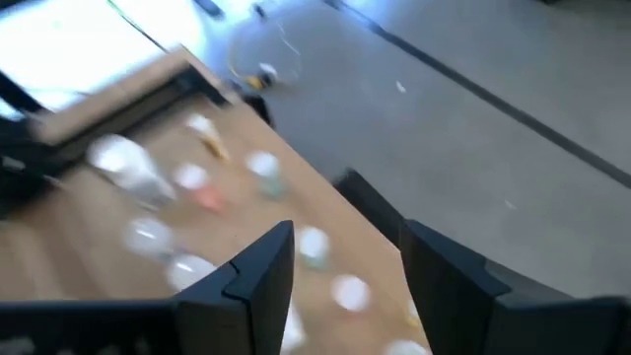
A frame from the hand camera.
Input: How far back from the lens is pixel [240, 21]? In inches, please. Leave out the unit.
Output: 82.0
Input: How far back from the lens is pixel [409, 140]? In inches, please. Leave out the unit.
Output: 62.1
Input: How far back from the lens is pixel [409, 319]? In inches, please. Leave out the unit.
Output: 11.8
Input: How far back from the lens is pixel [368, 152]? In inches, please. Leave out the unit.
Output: 61.1
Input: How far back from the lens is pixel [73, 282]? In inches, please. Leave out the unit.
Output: 18.7
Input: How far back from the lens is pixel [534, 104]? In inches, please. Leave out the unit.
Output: 65.4
